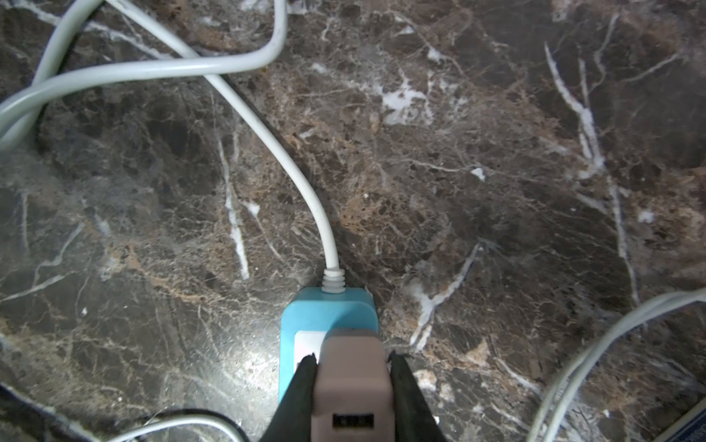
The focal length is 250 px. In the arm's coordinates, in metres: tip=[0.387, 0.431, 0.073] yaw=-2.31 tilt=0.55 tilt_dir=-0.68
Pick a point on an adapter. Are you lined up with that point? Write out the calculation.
Adapter: pixel (352, 386)
Spot straight below the gripper: (351, 368)
Error right in the image ~ 0.000 m
Error up in the image ~ 0.004 m
Image right, in the arm's axes = (cos(yaw), sin(yaw)) = (cos(-2.31), sin(-2.31)) = (-0.674, -0.739)
Image up, in the arm's axes = (-sin(yaw), cos(yaw)) = (0.739, -0.674)
Move = error right * image right + error up * image up = 0.000 * (-0.674, -0.739) + 0.004 * (0.739, -0.674) = (0.003, -0.003) m
Goal = tip + move = (0.387, 0.431) + (0.003, -0.003) = (0.390, 0.428) m
Length of the move = sqrt(0.003**2 + (-0.003)**2) = 0.004 m
Lined up (within 0.02 m)? 0.004 < 0.02, so yes
